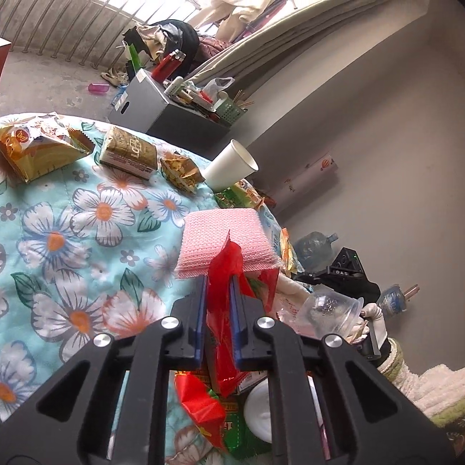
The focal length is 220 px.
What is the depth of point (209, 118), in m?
1.091
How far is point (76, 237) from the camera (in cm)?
15.2
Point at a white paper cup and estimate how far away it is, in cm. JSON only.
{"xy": [232, 165], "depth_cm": 36.5}
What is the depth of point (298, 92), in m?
1.145
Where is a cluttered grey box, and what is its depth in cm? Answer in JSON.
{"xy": [164, 107], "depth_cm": 81.9}
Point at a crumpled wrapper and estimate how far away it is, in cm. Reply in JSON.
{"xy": [180, 172], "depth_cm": 30.1}
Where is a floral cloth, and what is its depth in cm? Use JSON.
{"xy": [57, 233], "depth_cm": 14.0}
